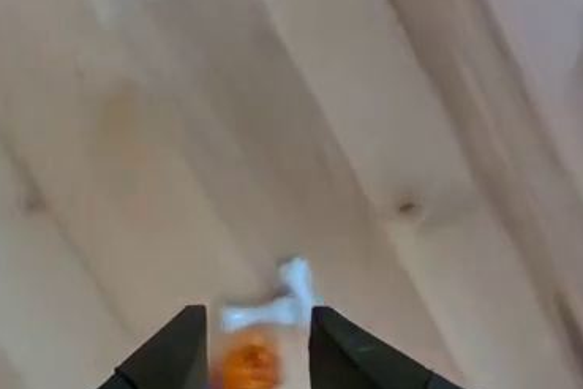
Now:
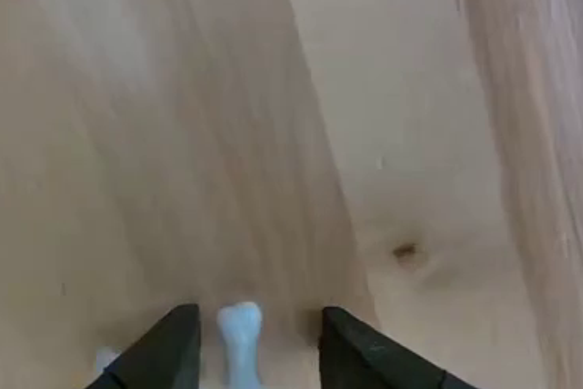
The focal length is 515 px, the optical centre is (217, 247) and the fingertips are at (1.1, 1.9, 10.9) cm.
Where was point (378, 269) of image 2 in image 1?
[392, 222]
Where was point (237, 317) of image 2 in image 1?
[293, 269]
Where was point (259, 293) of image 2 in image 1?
[311, 251]
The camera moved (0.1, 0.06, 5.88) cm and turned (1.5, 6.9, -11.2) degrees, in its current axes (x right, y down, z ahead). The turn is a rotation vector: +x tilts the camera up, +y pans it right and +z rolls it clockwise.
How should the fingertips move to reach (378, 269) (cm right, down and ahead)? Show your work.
Same point in image 1: (392, 222)
Lens distortion: small
Corrected for the turn = (392, 222) rotated by (-1.5, -6.9, 11.2) degrees = (326, 263)
Disparity in x = 326 - 378 = -52 px
Pixels from centre = 326 - 217 = 109 px
Depth = (focal length * move right - pixels from centre * move ahead) / disparity = (515 * 0.1 - 109 * 5.88) / (-52) = (51.5 - 640.92) / (-52) = -589.42 / (-52) = 11.3 cm
Right of the camera = (x - centre x) * depth / focal length = (378 - 217) * 11.3 / 515 = 3.5 cm
Down from the camera = (y - centre y) * depth / focal length = (269 - 247) * 11.3 / 515 = 0.5 cm
Offset = (right, down, depth) - fingertips = (3.5, 0.5, 11.3) - (1.1, 1.9, 10.9) = (2.4, -1.4, 0.4) cm
Between the fingers? maybe
